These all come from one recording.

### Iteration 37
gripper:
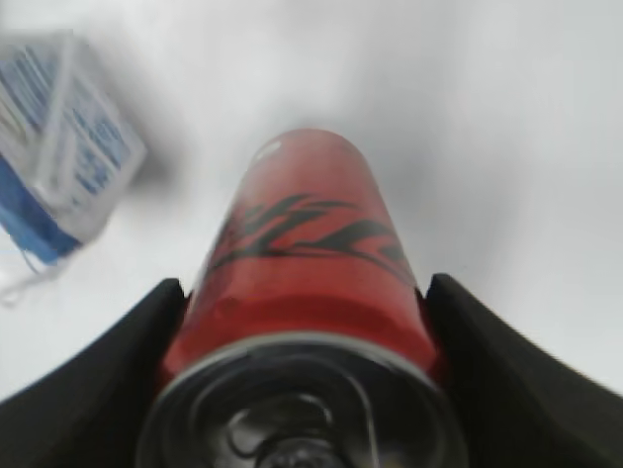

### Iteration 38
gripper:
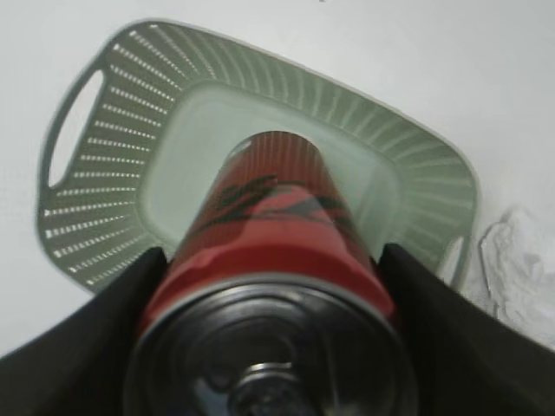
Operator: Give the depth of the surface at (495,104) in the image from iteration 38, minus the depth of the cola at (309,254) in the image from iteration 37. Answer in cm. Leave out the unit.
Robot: 18.0
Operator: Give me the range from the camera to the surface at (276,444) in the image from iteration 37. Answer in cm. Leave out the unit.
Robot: 8.1
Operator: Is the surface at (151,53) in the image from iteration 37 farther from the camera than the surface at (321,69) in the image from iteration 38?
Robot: no
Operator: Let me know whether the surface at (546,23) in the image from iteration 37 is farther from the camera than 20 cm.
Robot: yes
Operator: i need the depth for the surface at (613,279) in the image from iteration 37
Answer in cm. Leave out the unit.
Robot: 30.4
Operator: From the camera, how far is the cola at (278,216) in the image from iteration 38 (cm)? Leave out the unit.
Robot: 10.0
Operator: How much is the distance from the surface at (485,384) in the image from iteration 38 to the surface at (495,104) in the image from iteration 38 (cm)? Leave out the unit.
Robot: 25.4
